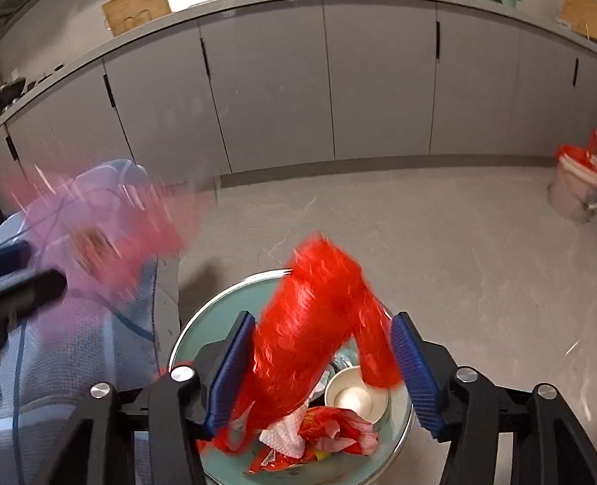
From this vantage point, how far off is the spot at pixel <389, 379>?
Approximately 0.112 m.

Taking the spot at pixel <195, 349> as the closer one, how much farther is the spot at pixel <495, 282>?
Close to 0.448 m.

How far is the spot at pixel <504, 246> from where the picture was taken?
About 0.806 m.

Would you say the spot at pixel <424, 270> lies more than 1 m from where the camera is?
nope

